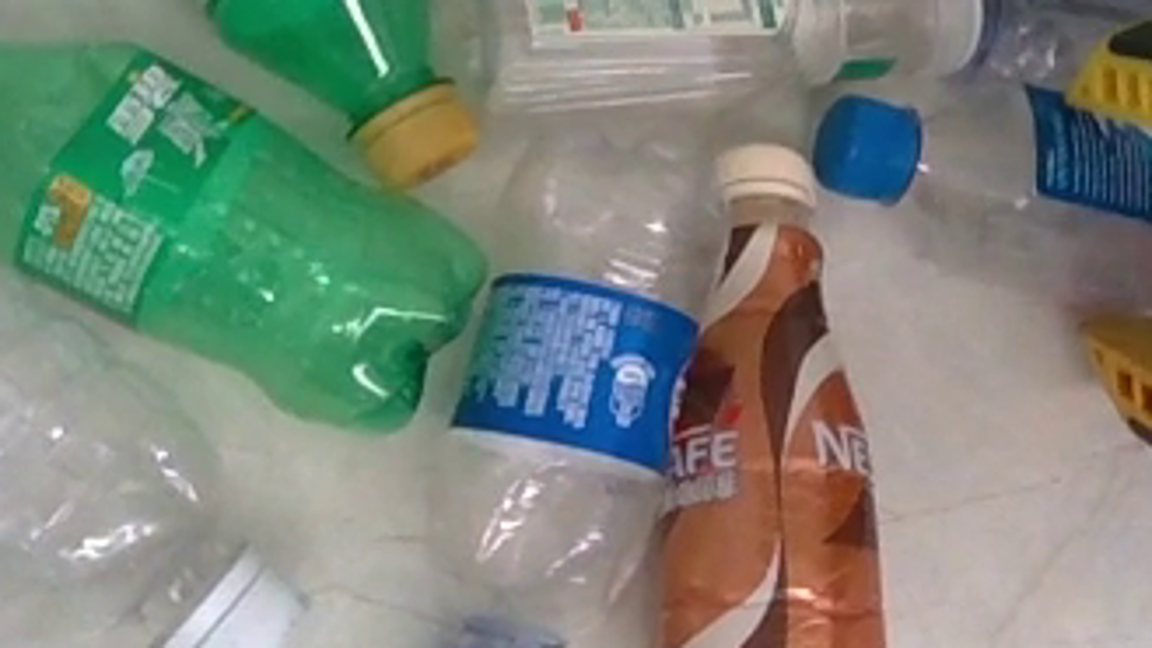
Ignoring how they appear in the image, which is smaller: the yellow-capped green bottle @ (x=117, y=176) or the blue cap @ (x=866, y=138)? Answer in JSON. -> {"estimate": "blue cap"}
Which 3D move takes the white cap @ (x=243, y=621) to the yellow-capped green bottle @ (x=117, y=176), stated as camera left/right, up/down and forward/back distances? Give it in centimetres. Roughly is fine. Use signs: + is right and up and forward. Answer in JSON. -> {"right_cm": -3, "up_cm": 10, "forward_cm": 0}
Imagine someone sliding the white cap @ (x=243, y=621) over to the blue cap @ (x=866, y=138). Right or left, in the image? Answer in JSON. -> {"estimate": "right"}
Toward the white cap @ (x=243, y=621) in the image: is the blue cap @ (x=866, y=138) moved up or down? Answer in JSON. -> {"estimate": "down"}
